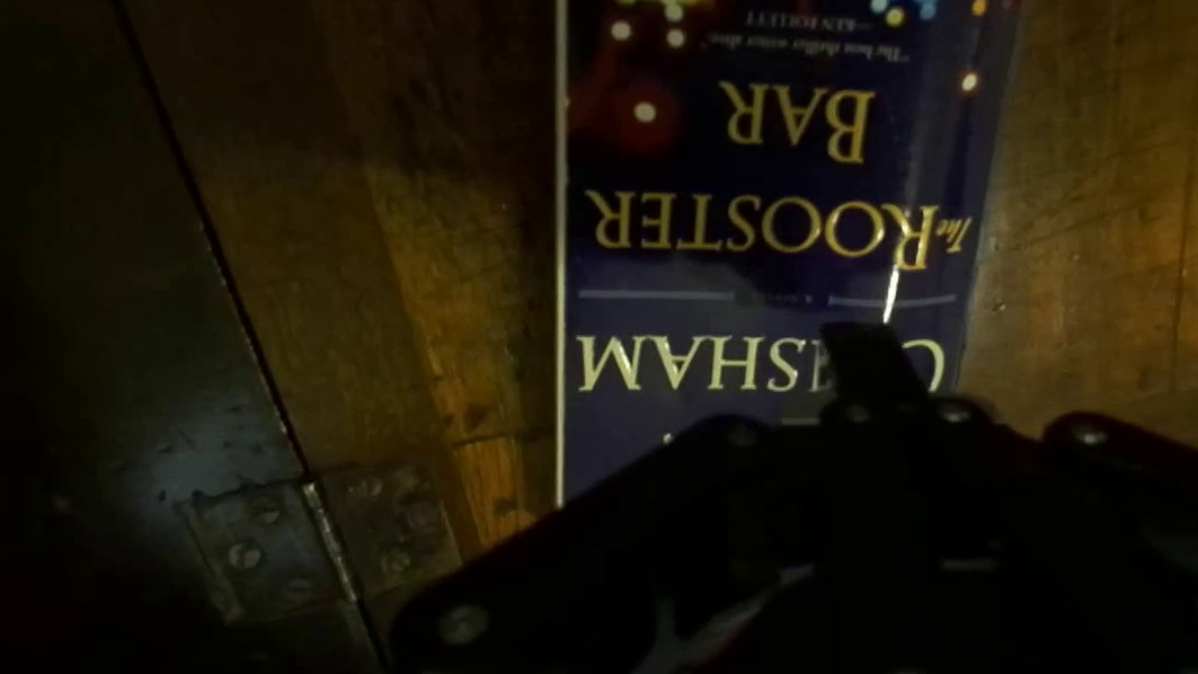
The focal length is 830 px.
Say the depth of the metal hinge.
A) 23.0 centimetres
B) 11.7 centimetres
A
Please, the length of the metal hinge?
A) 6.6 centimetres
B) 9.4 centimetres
A
